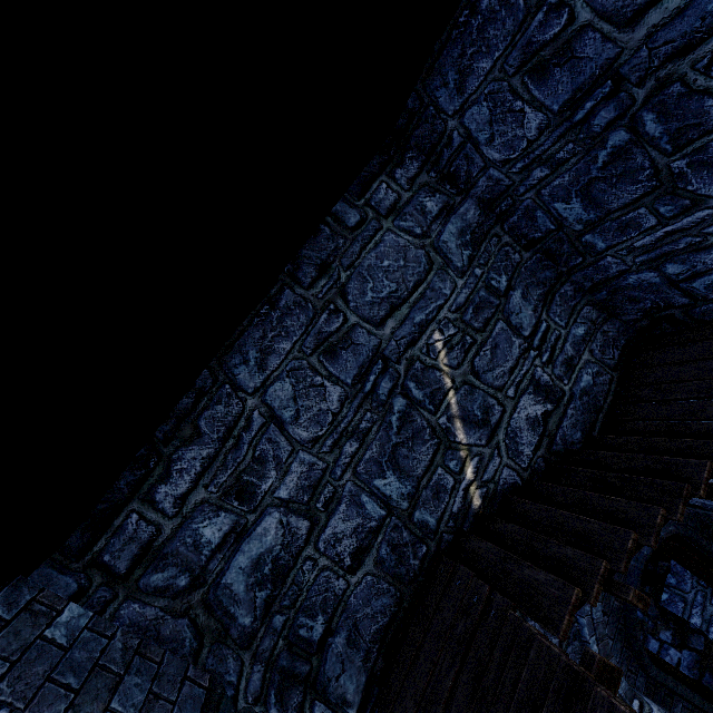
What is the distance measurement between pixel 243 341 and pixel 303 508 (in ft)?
6.15

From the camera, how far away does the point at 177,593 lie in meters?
3.23

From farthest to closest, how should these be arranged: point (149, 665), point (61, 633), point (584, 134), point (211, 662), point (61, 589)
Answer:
point (584, 134), point (211, 662), point (61, 589), point (149, 665), point (61, 633)

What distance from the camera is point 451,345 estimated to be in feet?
14.9

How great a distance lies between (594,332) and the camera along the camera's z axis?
5273 millimetres

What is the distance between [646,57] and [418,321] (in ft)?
9.99

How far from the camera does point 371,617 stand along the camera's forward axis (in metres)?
3.73

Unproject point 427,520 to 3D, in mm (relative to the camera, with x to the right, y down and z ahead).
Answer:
(808, 1876, 4070)

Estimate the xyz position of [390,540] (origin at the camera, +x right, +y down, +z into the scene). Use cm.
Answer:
(37, 203, 392)

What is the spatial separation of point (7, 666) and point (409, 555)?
324cm

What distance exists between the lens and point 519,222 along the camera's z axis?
16.1 ft

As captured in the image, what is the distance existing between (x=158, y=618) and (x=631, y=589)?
3804mm

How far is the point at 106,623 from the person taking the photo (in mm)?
2496

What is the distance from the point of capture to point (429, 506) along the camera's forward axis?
13.5 ft

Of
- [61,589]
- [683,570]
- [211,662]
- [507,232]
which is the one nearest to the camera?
[61,589]

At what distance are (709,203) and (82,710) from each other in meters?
6.43

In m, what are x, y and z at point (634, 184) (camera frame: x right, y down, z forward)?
(2.99, -1.85, 3.84)

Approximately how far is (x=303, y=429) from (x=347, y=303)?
1544mm

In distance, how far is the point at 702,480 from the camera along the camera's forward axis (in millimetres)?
3229

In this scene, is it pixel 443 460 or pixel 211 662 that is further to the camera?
pixel 443 460

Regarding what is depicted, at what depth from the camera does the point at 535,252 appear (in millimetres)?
5082

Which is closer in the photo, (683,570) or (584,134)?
(584,134)

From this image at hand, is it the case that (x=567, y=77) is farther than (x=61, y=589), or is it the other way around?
(x=567, y=77)
